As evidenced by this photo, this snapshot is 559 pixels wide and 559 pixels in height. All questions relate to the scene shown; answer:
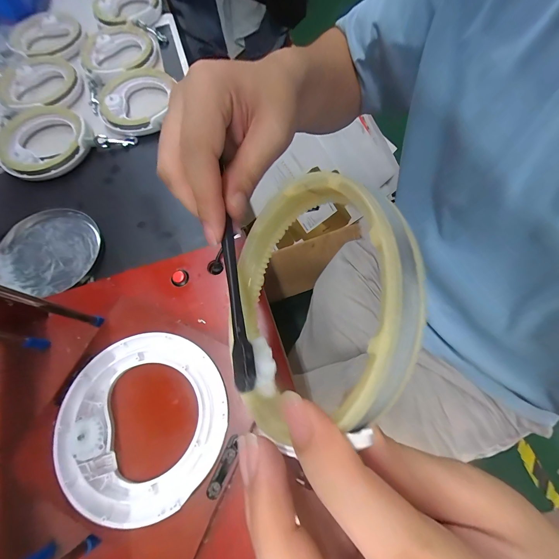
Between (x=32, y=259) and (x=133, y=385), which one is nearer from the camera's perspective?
(x=133, y=385)

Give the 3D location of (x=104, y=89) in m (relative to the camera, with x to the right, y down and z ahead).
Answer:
(-0.290, -0.315, 0.451)

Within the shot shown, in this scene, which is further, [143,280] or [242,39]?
[242,39]

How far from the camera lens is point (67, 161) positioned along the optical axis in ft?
1.324

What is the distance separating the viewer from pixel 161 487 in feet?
0.657

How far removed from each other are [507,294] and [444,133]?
0.180m

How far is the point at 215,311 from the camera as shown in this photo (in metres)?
0.282

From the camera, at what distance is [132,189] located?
397 millimetres

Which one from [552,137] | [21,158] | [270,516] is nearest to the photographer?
[270,516]

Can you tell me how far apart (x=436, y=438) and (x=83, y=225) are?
1.844 feet

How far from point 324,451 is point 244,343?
0.062 meters

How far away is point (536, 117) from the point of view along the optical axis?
191mm

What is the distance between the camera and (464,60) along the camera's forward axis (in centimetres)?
21.4

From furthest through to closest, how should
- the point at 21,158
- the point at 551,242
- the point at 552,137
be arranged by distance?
the point at 21,158
the point at 551,242
the point at 552,137

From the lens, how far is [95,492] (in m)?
0.201

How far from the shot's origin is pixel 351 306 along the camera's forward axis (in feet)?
1.507

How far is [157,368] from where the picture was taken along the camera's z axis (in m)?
0.232

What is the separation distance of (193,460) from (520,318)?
344 mm

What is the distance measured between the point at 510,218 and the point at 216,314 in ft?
0.956

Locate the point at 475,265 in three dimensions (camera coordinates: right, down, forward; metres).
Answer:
(0.224, -0.016, 0.310)

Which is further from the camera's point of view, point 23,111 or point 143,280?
point 23,111

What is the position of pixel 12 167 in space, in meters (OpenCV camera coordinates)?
(-0.385, -0.162, 0.391)

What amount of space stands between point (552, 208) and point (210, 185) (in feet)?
0.846
